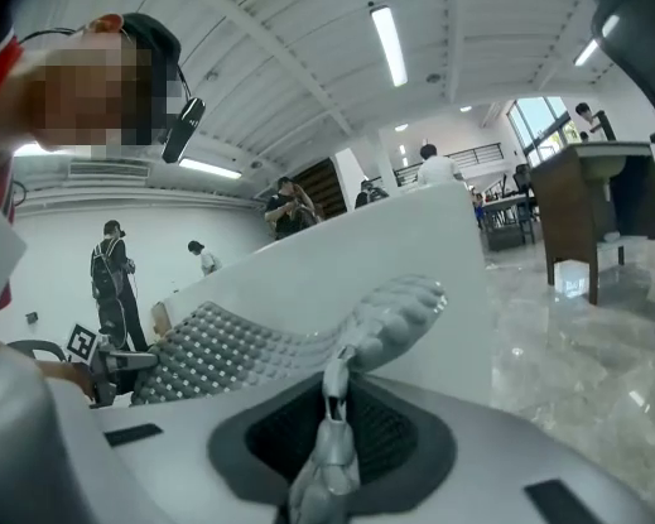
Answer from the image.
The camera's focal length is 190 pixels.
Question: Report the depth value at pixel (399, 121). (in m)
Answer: Approx. 3.0m.

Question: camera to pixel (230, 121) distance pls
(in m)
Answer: Approx. 2.4m.

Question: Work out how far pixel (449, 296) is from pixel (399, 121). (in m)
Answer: Approx. 4.0m.

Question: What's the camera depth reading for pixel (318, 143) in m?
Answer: Approx. 3.6m.

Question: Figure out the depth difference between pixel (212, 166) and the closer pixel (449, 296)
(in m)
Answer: Approx. 2.5m.

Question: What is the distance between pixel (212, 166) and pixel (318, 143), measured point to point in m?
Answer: Approx. 2.1m.

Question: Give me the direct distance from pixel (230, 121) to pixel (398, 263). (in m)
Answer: Approx. 3.4m.

